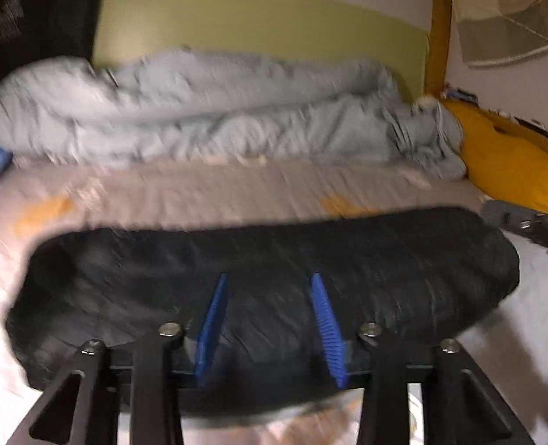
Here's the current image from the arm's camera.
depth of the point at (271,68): 62.8 cm
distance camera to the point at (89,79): 46.8 cm
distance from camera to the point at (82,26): 56.4 cm
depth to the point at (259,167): 58.8 cm
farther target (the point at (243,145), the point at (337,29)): The point at (337,29)
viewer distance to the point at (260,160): 61.0 cm
